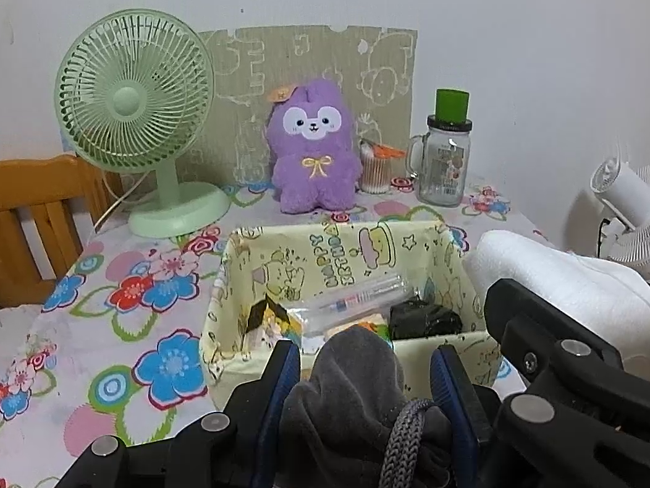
To put the purple plush toy on the opposite side of the green lid in the camera's view, should it be moved left or right? Answer: Right
Plotting raw top-origin pixel (x, y) centers on a standard y-up chart, which point sits nearer the chart's top, the green desk fan or the dark grey drawstring pouch? Answer: The dark grey drawstring pouch
A horizontal scan of the image sees the green desk fan before the dark grey drawstring pouch. At which edge, right or left, does the scan finish? Answer: Right
To slide the green lid until it touches the green desk fan, which way, right or left, must the green lid be pushed as seen in the image? Answer: Left
Which is safer from a crop that removes the bottom part of the photo, the dark grey drawstring pouch or the purple plush toy? Answer: The purple plush toy
